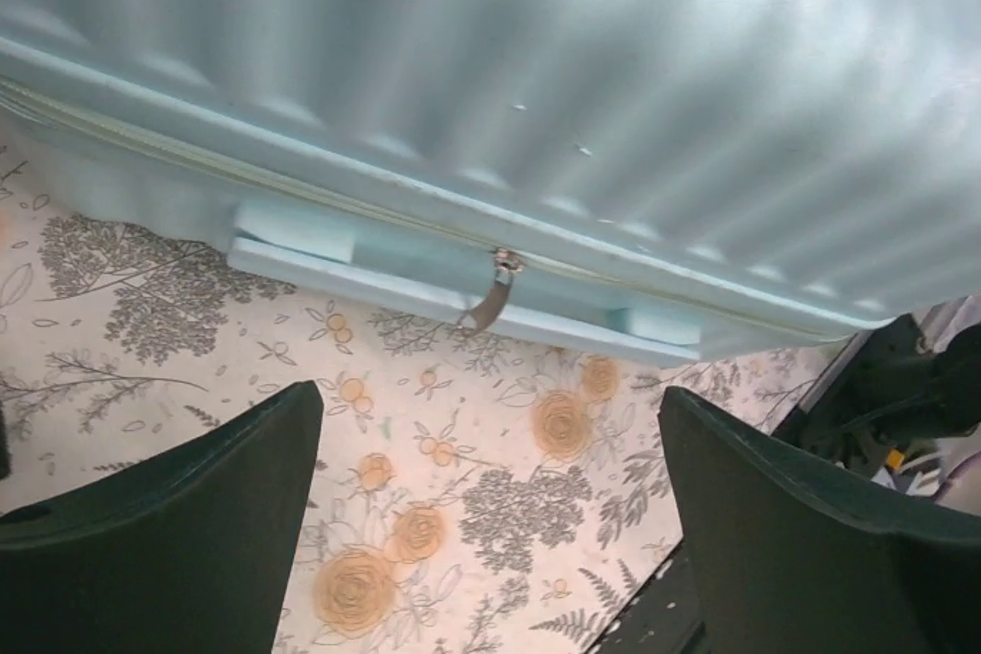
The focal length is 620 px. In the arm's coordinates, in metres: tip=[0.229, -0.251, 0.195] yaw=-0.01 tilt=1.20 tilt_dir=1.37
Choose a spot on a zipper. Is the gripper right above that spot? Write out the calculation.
Zipper: pixel (56, 114)
Going straight down, the gripper lands at: (336, 447)
Offset right in the picture ≈ -0.115 m
Offset up in the picture ≈ 0.083 m
Picture right, in the arm's axes = (cos(yaw), sin(yaw)) = (cos(-0.01), sin(-0.01)) = (1.000, -0.010)
Picture up, in the arm's axes = (-sin(yaw), cos(yaw)) = (0.010, 1.000)
Move = offset right · picture right + offset up · picture up = -0.115 · (1.000, -0.010) + 0.083 · (0.010, 1.000) = (-0.114, 0.084) m
New position = tip + move = (0.229, -0.251) + (-0.114, 0.084) = (0.115, -0.167) m
Distance to move = √((-0.114)² + 0.084²) = 0.142 m
Lined up (within 0.02 m)? 0.142 ≥ 0.02, so no
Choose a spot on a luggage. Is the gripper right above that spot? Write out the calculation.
Luggage: pixel (716, 162)
Going straight down, the gripper lands at: (336, 447)
Offset right in the picture ≈ 0.062 m
Offset up in the picture ≈ 0.071 m
Picture right, in the arm's axes = (cos(yaw), sin(yaw)) = (cos(-0.01), sin(-0.01)) = (1.000, -0.010)
Picture up, in the arm's axes = (-sin(yaw), cos(yaw)) = (0.010, 1.000)
Move = offset right · picture right + offset up · picture up = 0.062 · (1.000, -0.010) + 0.071 · (0.010, 1.000) = (0.063, 0.070) m
New position = tip + move = (0.229, -0.251) + (0.063, 0.070) = (0.292, -0.181) m
Distance to move = √(0.063² + 0.070²) = 0.094 m
Lined up (within 0.02 m)? 0.094 ≥ 0.02, so no
